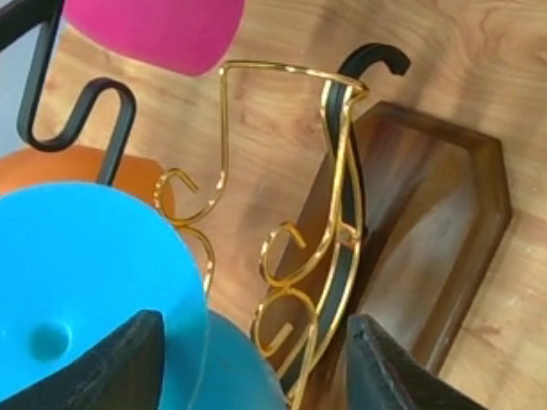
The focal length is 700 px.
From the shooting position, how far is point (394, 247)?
1.368ft

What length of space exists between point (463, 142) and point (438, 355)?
0.400 feet

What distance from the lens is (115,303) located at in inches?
6.38

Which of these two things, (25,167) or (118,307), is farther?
(25,167)

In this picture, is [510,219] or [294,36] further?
[294,36]

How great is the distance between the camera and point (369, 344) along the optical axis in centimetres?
12.3

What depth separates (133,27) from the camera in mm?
369

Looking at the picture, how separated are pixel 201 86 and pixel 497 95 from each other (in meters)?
0.27

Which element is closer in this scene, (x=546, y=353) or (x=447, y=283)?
(x=546, y=353)

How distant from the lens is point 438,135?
0.41 metres

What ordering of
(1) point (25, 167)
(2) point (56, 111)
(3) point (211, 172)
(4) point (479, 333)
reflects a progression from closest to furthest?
(1) point (25, 167)
(4) point (479, 333)
(3) point (211, 172)
(2) point (56, 111)

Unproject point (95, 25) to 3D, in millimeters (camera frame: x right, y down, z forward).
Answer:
(-92, -93, 367)

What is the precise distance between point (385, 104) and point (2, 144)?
0.56m

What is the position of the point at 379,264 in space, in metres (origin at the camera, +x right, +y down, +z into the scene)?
(0.065, 0.036, 0.423)

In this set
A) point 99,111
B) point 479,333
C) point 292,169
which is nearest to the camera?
point 479,333

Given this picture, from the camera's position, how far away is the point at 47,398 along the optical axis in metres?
0.10

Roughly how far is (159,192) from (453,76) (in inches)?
7.55

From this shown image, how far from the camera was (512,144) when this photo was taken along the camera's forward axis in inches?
15.38

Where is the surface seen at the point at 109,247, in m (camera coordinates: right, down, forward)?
(-0.038, 0.010, 0.163)

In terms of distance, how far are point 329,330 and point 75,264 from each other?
0.28 meters

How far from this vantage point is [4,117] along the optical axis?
828 millimetres

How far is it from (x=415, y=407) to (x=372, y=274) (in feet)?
1.10

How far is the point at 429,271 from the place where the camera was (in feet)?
1.31
